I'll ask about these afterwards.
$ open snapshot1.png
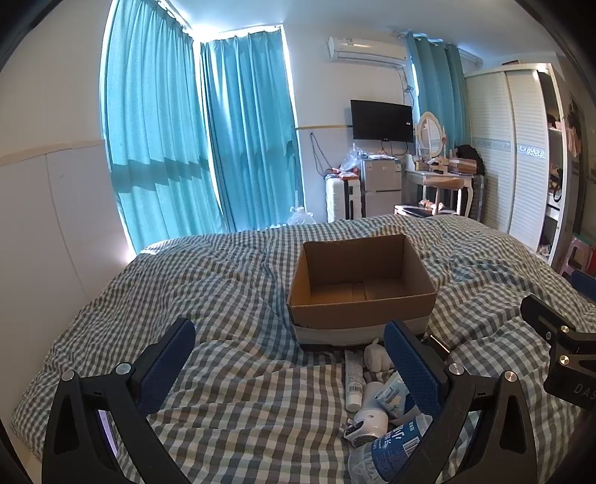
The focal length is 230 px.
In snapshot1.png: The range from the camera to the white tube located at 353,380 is 26.8 centimeters.
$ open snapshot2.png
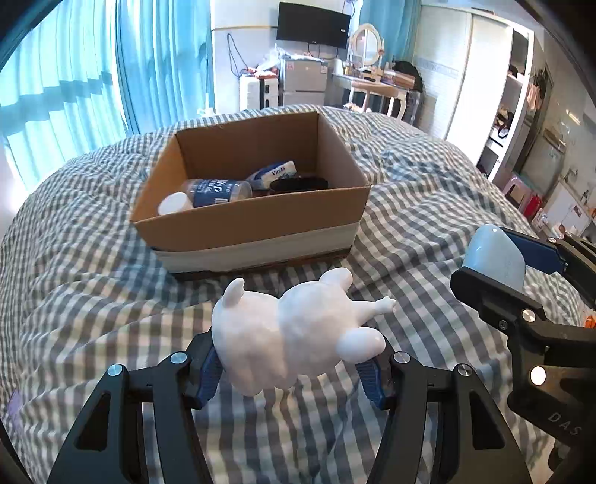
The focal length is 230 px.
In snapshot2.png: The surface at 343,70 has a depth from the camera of 163.1 centimeters.
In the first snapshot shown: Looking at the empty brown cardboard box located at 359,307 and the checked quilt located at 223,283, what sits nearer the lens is the empty brown cardboard box.
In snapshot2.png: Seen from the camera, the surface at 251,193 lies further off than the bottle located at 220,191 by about 4.3 centimeters.
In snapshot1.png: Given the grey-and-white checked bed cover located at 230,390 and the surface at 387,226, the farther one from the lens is the surface at 387,226.
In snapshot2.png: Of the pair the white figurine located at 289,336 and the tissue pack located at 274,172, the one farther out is the tissue pack.
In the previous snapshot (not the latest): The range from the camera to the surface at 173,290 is 45.6 centimeters.
